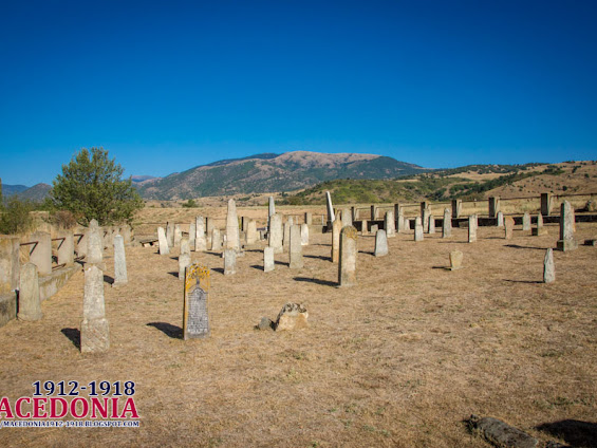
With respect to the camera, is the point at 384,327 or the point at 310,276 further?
the point at 310,276

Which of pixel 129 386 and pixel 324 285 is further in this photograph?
pixel 324 285

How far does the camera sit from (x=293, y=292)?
12.2 metres

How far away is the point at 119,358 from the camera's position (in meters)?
7.02

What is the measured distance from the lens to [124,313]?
10.3 metres

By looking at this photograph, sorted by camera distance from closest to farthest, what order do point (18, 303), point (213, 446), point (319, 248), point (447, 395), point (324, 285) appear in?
1. point (213, 446)
2. point (447, 395)
3. point (18, 303)
4. point (324, 285)
5. point (319, 248)

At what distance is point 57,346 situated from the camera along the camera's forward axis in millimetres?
7654

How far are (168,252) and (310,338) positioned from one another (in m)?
14.0

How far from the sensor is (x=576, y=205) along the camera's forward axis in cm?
3135

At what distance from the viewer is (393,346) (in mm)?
7339

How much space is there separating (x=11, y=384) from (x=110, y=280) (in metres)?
9.18

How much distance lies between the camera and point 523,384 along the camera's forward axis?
5.60 metres

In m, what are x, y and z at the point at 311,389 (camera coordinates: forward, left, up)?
(5.70, -0.18, -2.34)

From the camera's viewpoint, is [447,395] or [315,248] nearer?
[447,395]

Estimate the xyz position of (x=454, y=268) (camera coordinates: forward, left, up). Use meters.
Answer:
(13.63, -5.22, -1.51)

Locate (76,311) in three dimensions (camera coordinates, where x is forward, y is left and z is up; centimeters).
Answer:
(1030, 576, -227)

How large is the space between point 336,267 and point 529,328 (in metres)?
8.09

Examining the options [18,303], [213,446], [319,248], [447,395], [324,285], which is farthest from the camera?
[319,248]

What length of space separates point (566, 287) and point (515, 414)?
6.91 meters

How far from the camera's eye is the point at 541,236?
19311 mm

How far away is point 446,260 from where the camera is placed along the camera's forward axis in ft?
50.8

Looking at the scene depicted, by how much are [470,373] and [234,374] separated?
3566 millimetres

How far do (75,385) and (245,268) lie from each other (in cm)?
1015
